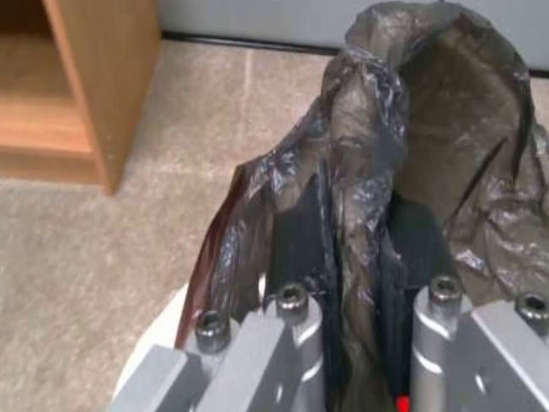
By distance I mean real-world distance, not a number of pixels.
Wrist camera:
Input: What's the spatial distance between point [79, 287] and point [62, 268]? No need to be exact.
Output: roughly 4cm
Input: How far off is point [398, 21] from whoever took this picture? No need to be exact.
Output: Somewhere near 15cm.
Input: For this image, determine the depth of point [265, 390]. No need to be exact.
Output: 8cm or so.
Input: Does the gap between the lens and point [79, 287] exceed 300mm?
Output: Yes
